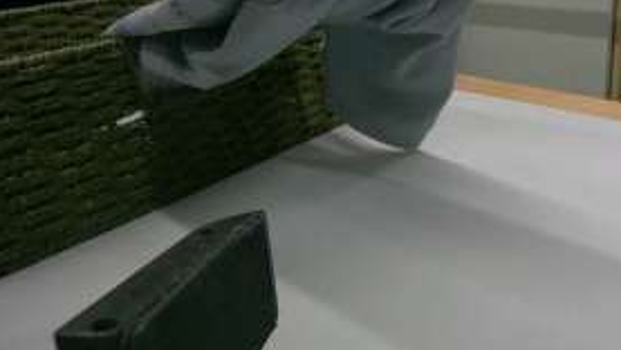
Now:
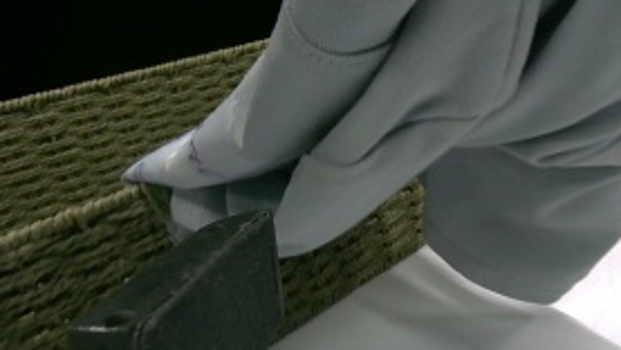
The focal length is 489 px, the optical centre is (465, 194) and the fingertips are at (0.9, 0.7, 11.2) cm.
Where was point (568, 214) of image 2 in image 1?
[414, 75]
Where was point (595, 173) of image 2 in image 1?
[424, 41]
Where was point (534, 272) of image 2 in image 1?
[398, 122]
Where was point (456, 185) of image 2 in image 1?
[344, 58]
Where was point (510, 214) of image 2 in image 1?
[379, 77]
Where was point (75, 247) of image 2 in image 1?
[73, 74]
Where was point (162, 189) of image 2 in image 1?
[133, 42]
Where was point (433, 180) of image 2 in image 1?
[329, 55]
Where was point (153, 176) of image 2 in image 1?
[136, 24]
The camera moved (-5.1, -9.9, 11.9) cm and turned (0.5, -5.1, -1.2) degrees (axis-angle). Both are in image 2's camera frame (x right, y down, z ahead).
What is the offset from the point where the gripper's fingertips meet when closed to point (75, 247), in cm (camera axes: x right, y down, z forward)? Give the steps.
Same point in image 1: (73, 74)
Lens distortion: small
Without the rotation = (73, 74) rotated by (-0.5, 5.1, 1.2) degrees = (143, 79)
Disparity in y = 79 - 247 = -168 px
Pixels from centre = 79 - 194 = -115 px
Depth = (focal length · move down - pixels from centre · move ahead) / disparity = (489 · (-9.9) - (-115) · 11.9) / (-168) = (-4841.1 - (-1368.5)) / (-168) = -3472.6 / (-168) = 20.7 cm
Right of the camera ≈ -16.7 cm
Down from the camera ≈ 2.3 cm
Offset = (right, down, depth) - fingertips = (-16.7, 2.3, 20.7) - (0.9, 0.7, 11.2) = (-17.6, 1.6, 9.5) cm
If I closed now, would that point be between the fingertips? no
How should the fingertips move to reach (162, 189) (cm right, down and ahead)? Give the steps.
Same point in image 1: (133, 42)
Lens distortion: small
Without the rotation = (133, 42) rotated by (-0.5, 5.1, 1.2) degrees = (197, 49)
Disparity in y = 49 - 189 = -140 px
Pixels from centre = 49 - 194 = -145 px
Depth = (focal length · move down - pixels from centre · move ahead) / disparity = (489 · (-9.9) - (-145) · 11.9) / (-140) = (-4841.1 - (-1725.5)) / (-140) = -3115.6 / (-140) = 22.3 cm
Right of the camera = (x - centre x) · depth / focal length = (162 - 465) · 22.3 / 489 = -13.8 cm
Down from the camera = (y - centre y) · depth / focal length = (189 - 194) · 22.3 / 489 = -0.2 cm
Offset = (right, down, depth) - fingertips = (-13.8, -0.2, 22.3) - (0.9, 0.7, 11.2) = (-14.7, -0.9, 11.1) cm
If I closed now, would that point be between the fingertips? no
